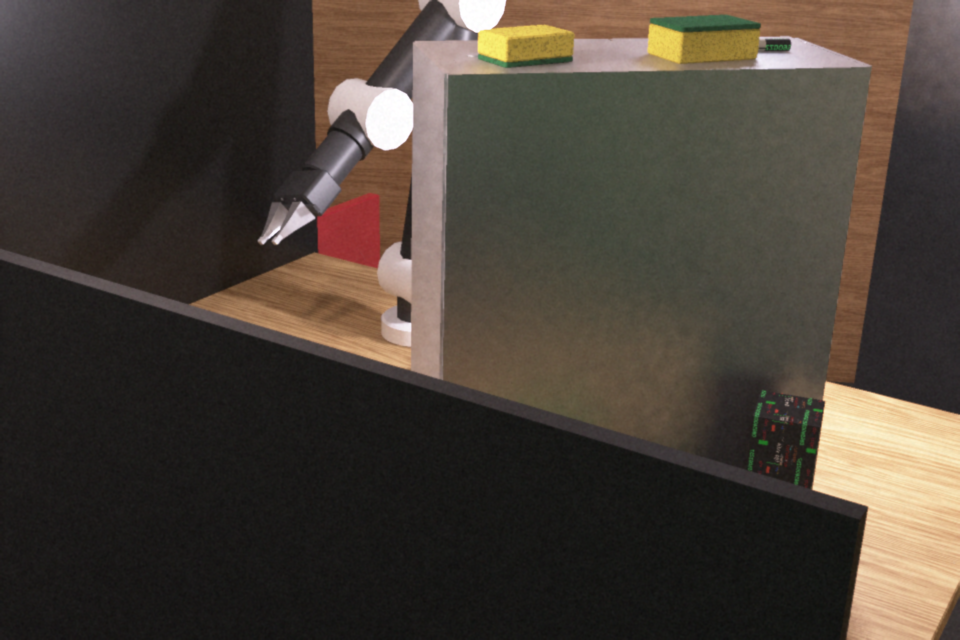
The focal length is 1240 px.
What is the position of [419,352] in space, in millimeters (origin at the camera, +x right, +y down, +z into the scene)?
(-74, 40, 1531)

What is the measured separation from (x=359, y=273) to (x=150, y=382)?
1.251 metres

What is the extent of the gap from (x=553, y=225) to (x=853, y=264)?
9.419 feet

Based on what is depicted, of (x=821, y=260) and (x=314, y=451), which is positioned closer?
(x=314, y=451)

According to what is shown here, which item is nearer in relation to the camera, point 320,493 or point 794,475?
point 320,493

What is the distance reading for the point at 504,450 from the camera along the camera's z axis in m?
0.941

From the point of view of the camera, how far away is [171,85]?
205.7 centimetres

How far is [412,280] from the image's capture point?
1549 millimetres

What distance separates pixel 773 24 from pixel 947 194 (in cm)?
75.3

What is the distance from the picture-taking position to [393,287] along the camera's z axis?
205.7cm

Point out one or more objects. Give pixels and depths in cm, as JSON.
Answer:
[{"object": "battery", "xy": [774, 45], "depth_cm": 145.2}]

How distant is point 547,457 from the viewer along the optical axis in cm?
92.1

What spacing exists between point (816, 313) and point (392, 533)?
685 mm

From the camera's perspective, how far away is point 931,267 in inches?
138.57

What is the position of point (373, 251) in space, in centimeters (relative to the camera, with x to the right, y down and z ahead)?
(-28.2, -18.1, 329.1)

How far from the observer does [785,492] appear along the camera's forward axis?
0.829 metres

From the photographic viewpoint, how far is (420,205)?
146.2 centimetres

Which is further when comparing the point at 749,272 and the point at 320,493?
the point at 749,272
